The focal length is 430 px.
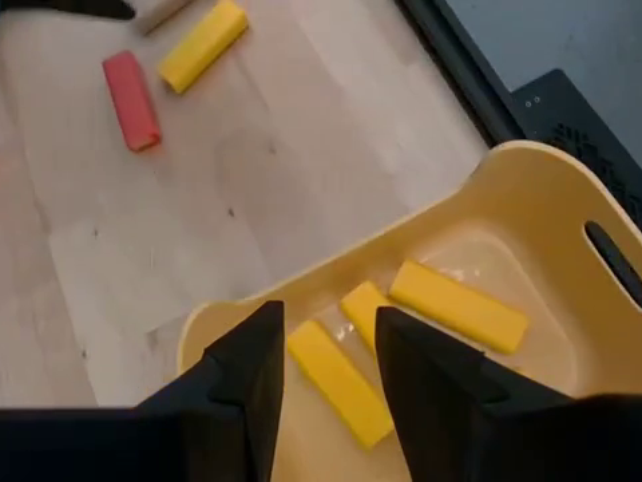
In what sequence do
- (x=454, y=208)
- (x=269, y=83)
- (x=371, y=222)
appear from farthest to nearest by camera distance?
(x=269, y=83), (x=371, y=222), (x=454, y=208)

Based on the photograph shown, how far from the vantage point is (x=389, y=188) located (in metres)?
0.28

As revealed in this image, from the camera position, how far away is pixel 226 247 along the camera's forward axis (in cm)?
28.7

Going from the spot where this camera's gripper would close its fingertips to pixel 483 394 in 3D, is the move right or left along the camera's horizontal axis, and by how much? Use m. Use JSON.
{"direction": "right", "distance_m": 0.021}

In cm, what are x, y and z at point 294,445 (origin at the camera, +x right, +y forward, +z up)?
(-1.5, 25.2, -11.9)

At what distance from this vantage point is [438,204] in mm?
229

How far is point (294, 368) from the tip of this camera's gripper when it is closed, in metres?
0.16

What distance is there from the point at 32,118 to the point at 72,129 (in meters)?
0.04

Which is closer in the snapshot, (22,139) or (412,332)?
(412,332)

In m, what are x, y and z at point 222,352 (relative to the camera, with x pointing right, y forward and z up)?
(-0.017, 0.074, -0.019)

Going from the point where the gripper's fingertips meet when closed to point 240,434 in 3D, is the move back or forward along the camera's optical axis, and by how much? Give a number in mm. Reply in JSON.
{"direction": "back", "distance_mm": 58}

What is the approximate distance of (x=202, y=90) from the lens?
31.5 cm

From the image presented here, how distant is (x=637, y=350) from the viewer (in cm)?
20.5

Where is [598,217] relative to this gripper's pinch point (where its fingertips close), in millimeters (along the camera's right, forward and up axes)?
(117, 87, 29)

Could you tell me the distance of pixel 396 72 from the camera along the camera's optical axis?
30.3cm

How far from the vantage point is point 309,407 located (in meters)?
0.26

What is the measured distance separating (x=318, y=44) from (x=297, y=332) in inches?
8.01

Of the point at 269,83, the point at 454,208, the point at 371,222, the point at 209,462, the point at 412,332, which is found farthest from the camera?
the point at 269,83

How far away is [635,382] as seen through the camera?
8.25 inches

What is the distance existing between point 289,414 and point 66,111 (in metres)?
0.28

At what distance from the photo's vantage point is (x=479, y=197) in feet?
0.78

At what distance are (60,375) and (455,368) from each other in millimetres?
293

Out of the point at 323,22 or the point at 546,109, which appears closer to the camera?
the point at 546,109

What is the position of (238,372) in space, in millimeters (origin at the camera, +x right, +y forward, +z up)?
(-13, 67, -21)

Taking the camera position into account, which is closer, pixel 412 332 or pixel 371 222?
pixel 412 332

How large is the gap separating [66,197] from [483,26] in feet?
1.05

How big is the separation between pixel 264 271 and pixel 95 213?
5.22 inches
